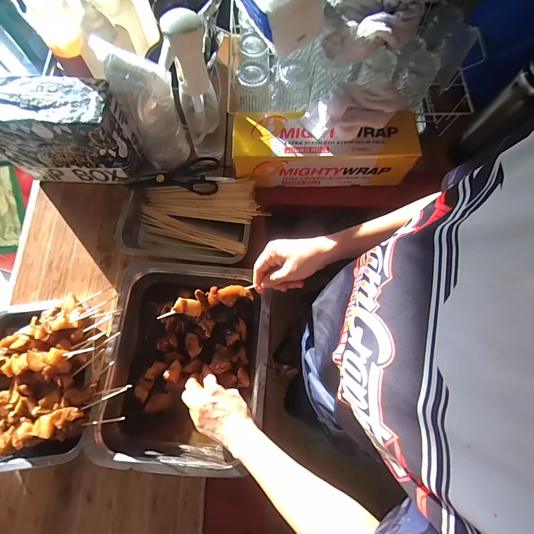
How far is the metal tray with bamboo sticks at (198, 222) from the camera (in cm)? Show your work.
Edges: (119, 215), (262, 215)
Actual size ≈ 29.5 cm
Apparent size = 262 - 119 = 143 px
Focal length ≈ 290 px
Depth = focal length · actual size / apparent size = 290 · 29.5 / 143 = 59.8 cm
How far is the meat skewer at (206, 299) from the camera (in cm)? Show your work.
Edges: (156, 317), (256, 286)
Actual size ≈ 16.4 cm
Apparent size = √((256 - 156)² + (317 - 286)²) = 105 px
Depth = focal length · actual size / apparent size = 290 · 16.4 / 105 = 45.3 cm
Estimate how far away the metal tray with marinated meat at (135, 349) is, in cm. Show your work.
Edges: (177, 262), (177, 475)
Actual size ≈ 37.6 cm
Apparent size = 475 - 262 = 213 px
Depth = focal length · actual size / apparent size = 290 · 37.6 / 213 = 51.2 cm
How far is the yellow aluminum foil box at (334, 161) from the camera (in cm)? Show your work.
Edges: (232, 151), (421, 147)
Actual size ≈ 38.6 cm
Apparent size = √((421 - 232)² + (151 - 147)²) = 189 px
Depth = focal length · actual size / apparent size = 290 · 38.6 / 189 = 59.2 cm
